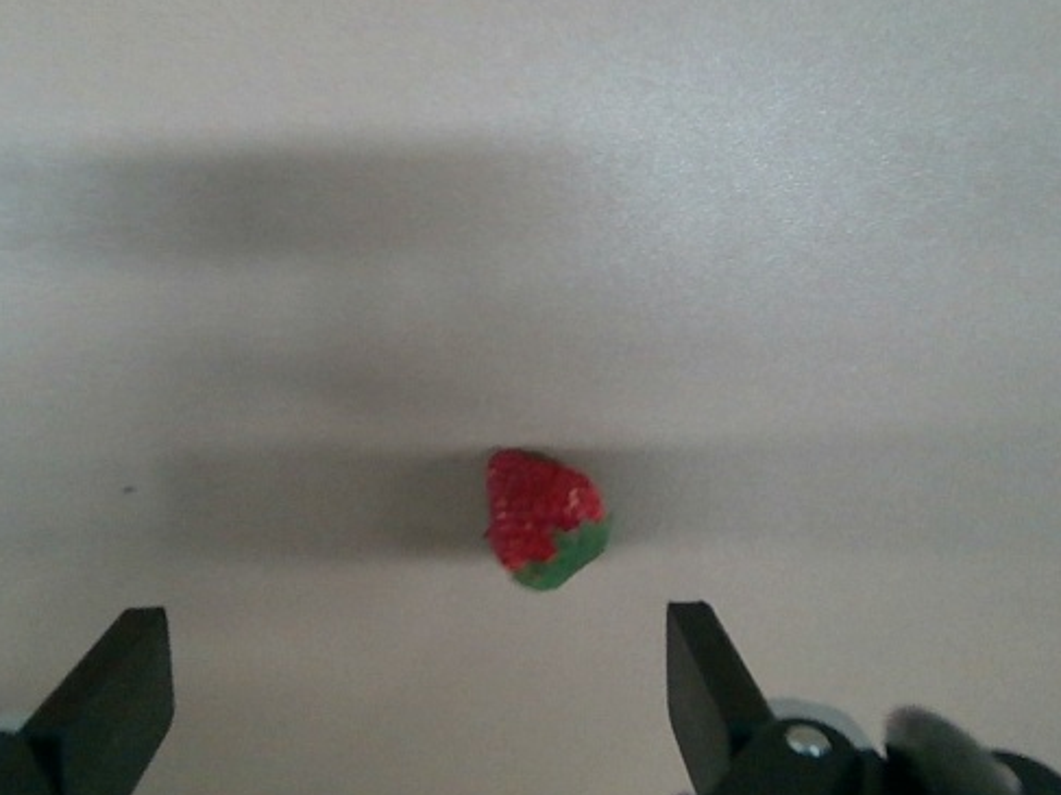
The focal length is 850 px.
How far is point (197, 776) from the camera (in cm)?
25.1
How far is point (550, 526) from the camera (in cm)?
20.8
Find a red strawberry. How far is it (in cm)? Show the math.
Position in the image: (550, 521)
Edges: (547, 458), (547, 589)
Apparent size = 589 - 458 = 131 px
Physical size ≈ 3.3 cm
Depth = focal length × physical size / apparent size = 850 × 3.3 / 131 = 21.4 cm
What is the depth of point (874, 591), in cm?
23.4
